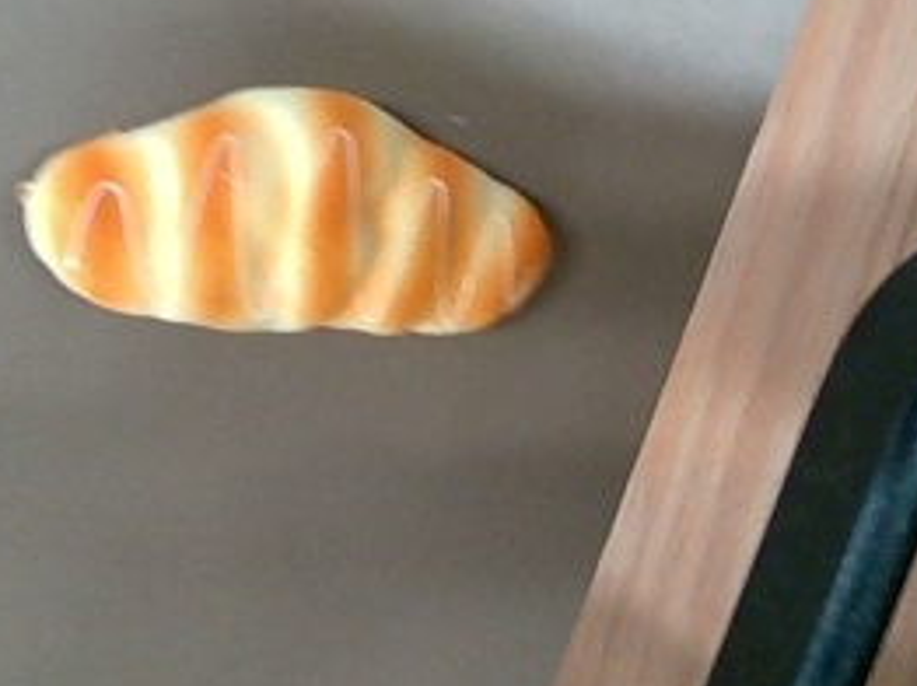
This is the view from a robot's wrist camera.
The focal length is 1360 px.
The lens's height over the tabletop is 36.2cm.
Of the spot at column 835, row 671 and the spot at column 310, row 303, the spot at column 835, row 671 is higher.
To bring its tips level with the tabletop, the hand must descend 20.8cm.
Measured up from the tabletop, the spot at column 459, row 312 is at 2.6cm.
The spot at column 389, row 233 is 3.4cm above the tabletop.
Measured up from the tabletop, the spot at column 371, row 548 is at 0.0cm.
